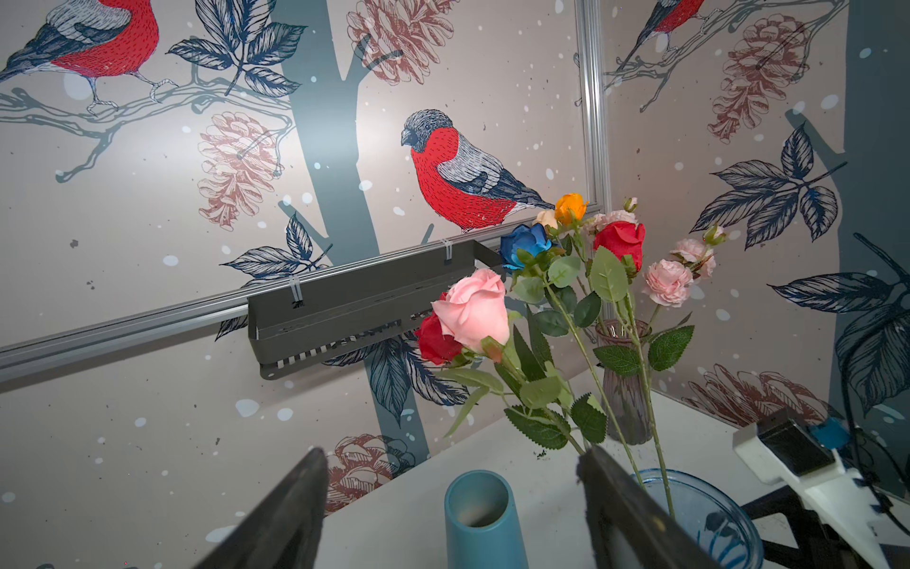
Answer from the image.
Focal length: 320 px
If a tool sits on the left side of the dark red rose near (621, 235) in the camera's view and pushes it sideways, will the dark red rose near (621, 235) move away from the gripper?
yes

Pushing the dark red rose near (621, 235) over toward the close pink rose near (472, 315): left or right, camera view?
left

